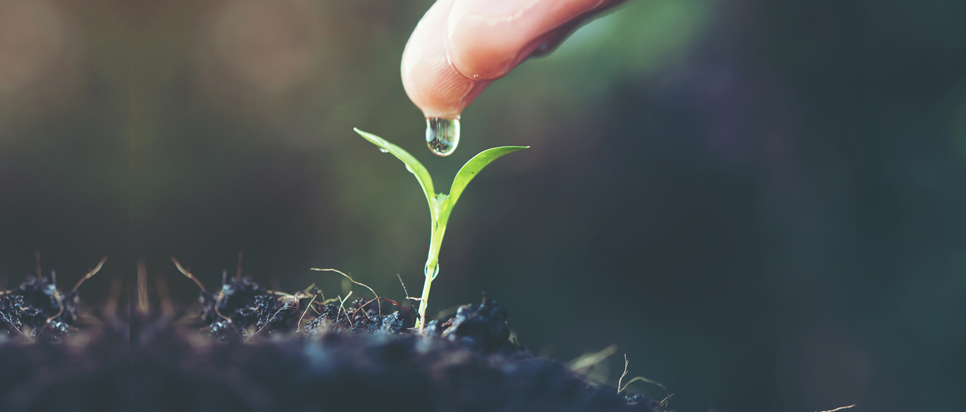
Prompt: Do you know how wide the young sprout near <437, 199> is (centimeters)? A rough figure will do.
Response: 3 cm

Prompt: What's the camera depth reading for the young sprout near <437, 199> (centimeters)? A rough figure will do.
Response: 11 cm

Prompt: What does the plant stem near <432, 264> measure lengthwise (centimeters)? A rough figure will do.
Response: 2 cm

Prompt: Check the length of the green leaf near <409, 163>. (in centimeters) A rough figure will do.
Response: 2 cm

